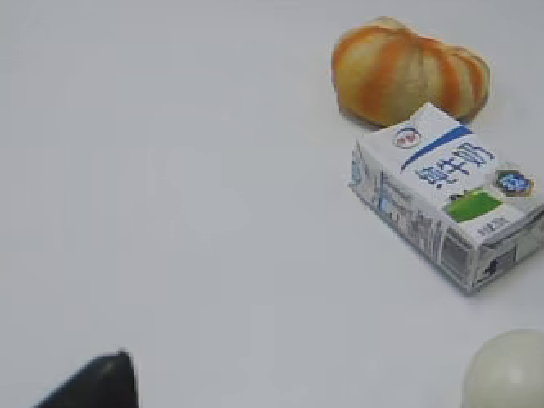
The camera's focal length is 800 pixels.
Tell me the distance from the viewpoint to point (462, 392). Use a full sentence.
Seen from the camera, point (462, 392) lies at a depth of 379mm.
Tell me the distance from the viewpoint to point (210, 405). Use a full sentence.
Seen from the camera, point (210, 405) lies at a depth of 395mm.
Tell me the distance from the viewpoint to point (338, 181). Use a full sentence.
Seen from the camera, point (338, 181) lies at a depth of 501mm.
